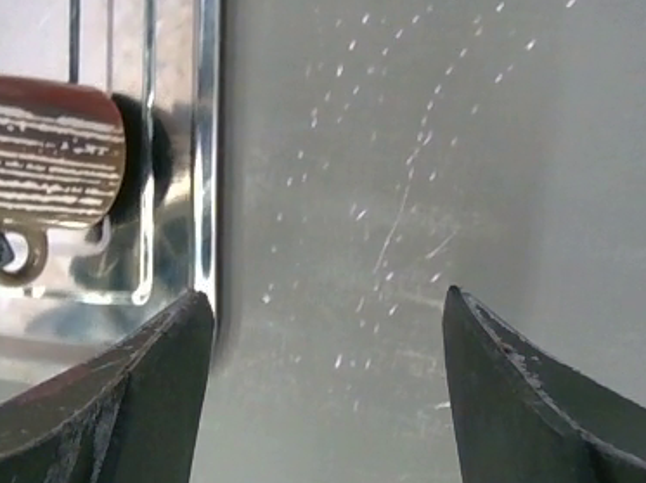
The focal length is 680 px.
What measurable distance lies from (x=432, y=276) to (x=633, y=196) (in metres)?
0.08

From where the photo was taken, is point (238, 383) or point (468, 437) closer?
point (468, 437)

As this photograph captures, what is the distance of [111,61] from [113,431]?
272 mm

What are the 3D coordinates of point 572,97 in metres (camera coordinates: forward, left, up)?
(0.249, -0.094, 0.054)

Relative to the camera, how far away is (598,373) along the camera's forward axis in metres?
0.25

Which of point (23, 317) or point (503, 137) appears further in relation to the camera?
point (23, 317)

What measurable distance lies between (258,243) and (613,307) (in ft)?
0.48

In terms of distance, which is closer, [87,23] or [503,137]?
[503,137]

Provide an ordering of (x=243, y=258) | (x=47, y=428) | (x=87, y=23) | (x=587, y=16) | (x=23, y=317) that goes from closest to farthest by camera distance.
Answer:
(x=47, y=428)
(x=587, y=16)
(x=243, y=258)
(x=87, y=23)
(x=23, y=317)

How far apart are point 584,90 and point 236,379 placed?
0.19m

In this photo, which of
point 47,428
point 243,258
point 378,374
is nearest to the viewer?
point 47,428

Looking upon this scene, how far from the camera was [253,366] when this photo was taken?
30.4cm

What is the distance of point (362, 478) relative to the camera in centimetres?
28.8

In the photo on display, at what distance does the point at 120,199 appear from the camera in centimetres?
32.5

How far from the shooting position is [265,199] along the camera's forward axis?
298mm

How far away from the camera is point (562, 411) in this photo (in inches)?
3.29

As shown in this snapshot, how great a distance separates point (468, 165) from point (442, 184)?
13 mm

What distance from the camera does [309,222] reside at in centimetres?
29.1

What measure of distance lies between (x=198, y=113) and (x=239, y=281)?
0.08m

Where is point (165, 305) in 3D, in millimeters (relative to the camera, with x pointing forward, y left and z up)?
(320, 73, -30)

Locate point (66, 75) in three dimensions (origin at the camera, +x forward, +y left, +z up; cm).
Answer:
(33.3, 12.6, 8.2)

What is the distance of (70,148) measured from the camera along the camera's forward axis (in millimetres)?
283

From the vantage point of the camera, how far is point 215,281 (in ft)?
0.99
